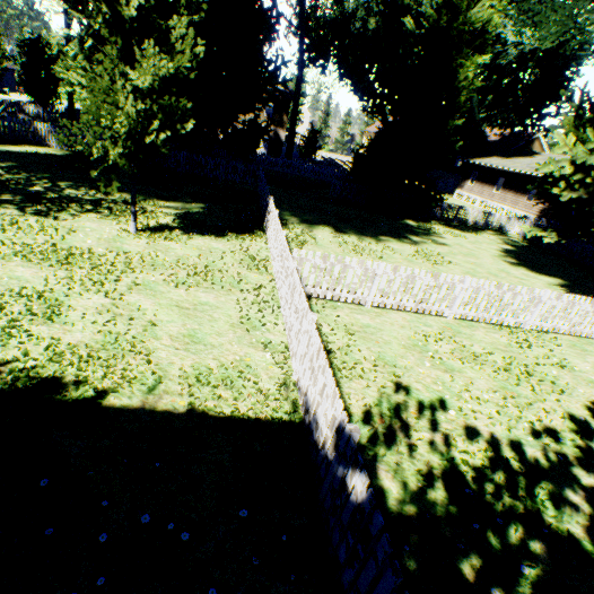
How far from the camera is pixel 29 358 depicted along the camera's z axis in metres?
5.29

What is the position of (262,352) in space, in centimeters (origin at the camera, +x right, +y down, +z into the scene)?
(-68, 110, 696)

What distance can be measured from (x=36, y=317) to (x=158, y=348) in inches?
89.4

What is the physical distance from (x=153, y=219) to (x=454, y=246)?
15530 millimetres

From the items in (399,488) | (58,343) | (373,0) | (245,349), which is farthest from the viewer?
(373,0)

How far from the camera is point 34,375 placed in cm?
506

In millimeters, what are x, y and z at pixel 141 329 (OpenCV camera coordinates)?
(-2988, 629, 6749)

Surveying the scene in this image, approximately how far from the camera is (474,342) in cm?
958

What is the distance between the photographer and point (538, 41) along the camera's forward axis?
3327cm

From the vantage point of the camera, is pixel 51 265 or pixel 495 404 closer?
pixel 495 404

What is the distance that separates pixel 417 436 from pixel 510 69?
45.4 metres

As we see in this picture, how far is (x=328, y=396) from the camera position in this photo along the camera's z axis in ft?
14.7

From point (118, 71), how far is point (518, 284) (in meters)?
16.3

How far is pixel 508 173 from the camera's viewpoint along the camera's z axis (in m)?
39.7

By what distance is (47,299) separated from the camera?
6874mm

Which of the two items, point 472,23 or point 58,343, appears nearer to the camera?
point 58,343

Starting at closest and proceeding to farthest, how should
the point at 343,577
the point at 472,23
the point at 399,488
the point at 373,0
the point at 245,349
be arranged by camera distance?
1. the point at 343,577
2. the point at 399,488
3. the point at 245,349
4. the point at 472,23
5. the point at 373,0

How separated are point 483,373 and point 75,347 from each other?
8.25 m

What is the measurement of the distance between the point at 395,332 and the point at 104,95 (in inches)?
372

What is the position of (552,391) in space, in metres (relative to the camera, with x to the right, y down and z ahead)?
(5.50, 2.06, 8.07)

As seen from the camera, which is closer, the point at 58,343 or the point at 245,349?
the point at 58,343

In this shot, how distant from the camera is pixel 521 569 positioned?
414 centimetres

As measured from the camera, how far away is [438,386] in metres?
7.29
